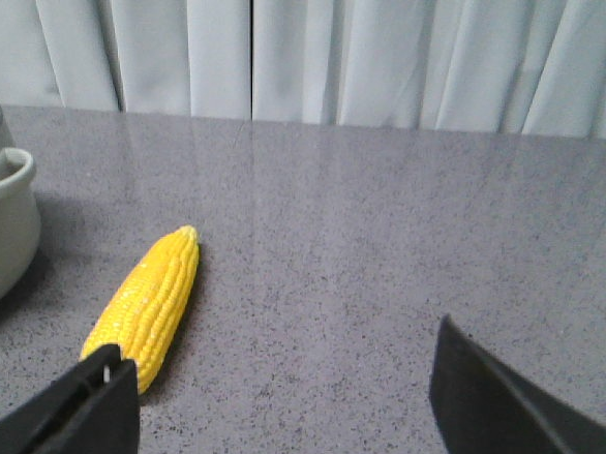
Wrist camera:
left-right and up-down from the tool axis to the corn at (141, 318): 9.2 centimeters to the left and 10.0 centimeters down
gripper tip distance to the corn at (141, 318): 24.3 centimeters
